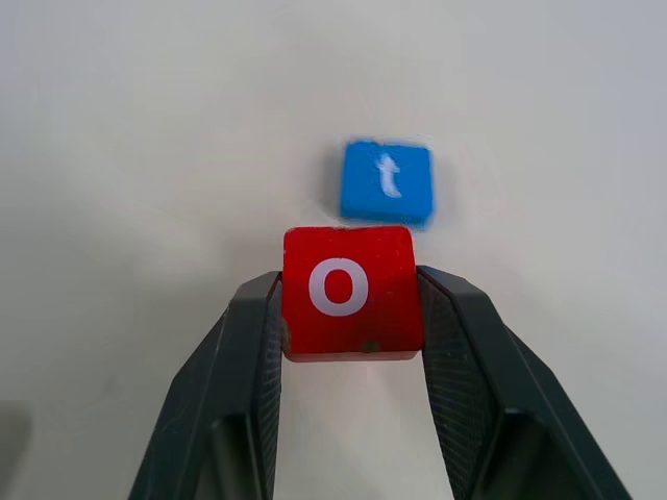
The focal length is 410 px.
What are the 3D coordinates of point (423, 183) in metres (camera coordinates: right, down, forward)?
(0.031, -0.021, 0.131)

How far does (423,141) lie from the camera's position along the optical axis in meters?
0.15

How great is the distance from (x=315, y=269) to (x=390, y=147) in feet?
0.20

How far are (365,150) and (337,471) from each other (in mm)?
95

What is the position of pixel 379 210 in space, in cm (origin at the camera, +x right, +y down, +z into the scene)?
(1.6, -1.2, 12.6)

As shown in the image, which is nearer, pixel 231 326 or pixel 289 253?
pixel 231 326

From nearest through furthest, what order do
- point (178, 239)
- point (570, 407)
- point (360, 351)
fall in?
point (570, 407) < point (360, 351) < point (178, 239)

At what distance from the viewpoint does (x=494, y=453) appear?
6.1 cm

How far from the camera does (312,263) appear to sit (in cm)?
9.9

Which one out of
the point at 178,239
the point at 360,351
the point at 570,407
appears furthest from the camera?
the point at 178,239

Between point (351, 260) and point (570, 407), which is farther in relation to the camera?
point (351, 260)

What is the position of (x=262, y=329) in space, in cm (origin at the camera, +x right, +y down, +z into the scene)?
(-1.1, 1.4, 7.1)

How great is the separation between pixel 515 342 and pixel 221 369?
1.87 inches

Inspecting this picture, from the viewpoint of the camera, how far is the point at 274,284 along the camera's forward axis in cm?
9.1

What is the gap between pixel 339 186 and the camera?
0.14 meters

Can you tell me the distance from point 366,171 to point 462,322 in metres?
0.07

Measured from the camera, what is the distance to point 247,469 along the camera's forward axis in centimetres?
6.2

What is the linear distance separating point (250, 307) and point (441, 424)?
0.144 ft

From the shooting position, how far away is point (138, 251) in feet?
0.41

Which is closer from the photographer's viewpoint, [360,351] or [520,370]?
[520,370]

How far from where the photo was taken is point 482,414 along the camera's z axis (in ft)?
0.20

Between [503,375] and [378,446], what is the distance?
0.152 ft

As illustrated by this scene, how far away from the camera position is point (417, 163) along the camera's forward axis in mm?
135
